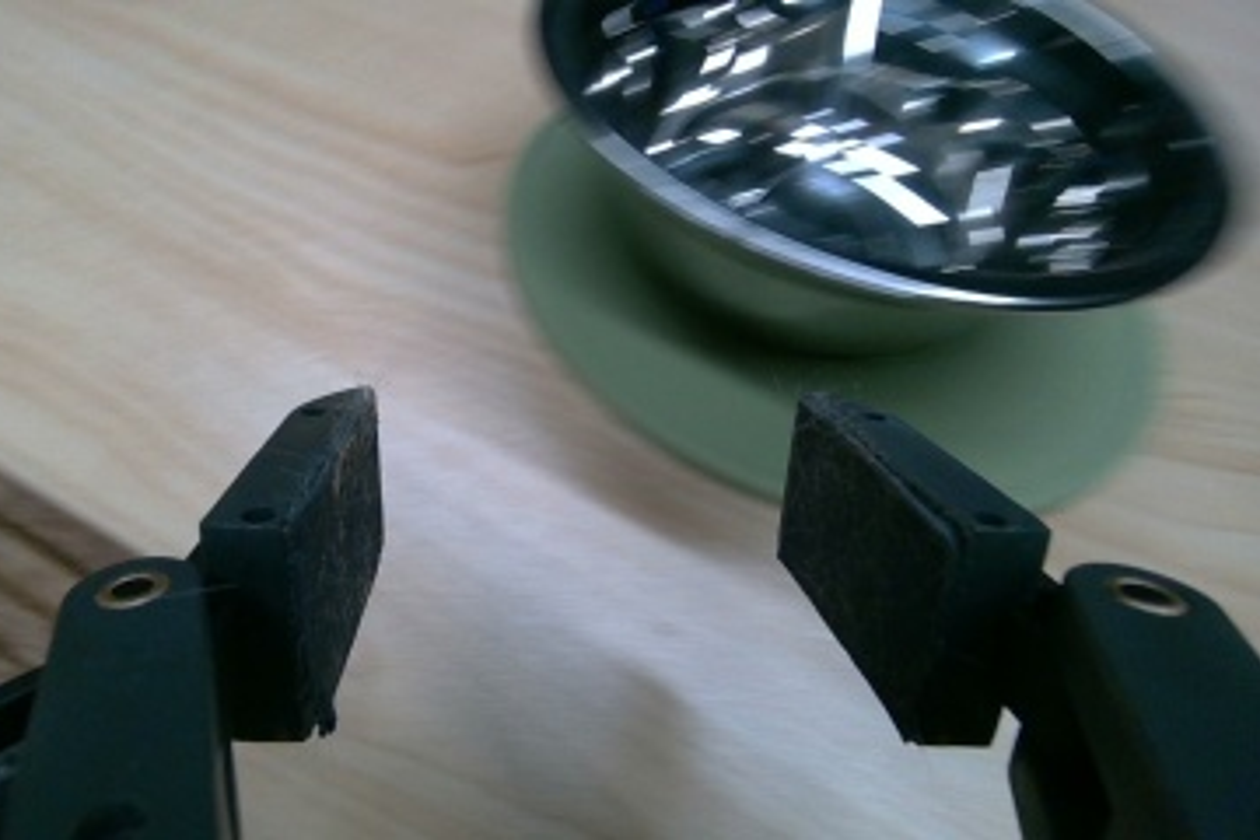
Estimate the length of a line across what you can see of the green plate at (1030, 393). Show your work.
Actual size: about 13.6 cm
Edges: (513, 261), (1120, 455)
Size in the image = sqrt((1120 - 513)^2 + (455 - 261)^2) = 637 px
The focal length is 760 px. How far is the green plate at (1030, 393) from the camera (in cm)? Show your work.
Depth = focal length * actual size / size in the image = 760 * 13.6 / 637 = 16.2 cm
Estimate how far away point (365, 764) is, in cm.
11.5
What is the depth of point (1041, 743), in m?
0.064
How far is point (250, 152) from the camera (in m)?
0.197
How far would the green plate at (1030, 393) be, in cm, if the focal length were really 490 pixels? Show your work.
Depth = focal length * actual size / size in the image = 490 * 13.6 / 637 = 10.5 cm
